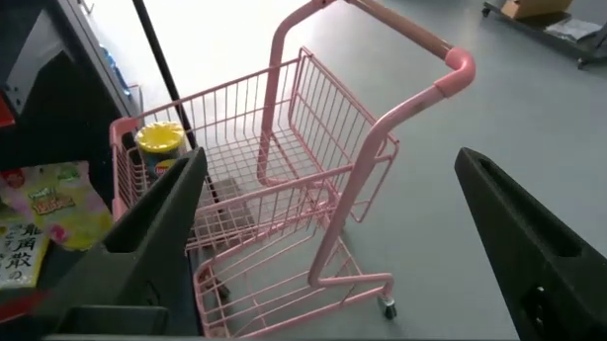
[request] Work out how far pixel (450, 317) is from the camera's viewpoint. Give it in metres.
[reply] About 1.11 m.
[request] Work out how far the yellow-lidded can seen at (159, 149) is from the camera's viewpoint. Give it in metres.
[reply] About 0.49 m.
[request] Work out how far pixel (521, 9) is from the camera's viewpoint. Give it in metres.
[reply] About 2.51 m.
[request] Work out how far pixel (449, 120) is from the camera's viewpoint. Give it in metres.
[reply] About 1.89 m.
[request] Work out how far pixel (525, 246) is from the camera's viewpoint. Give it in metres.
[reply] About 0.08 m.
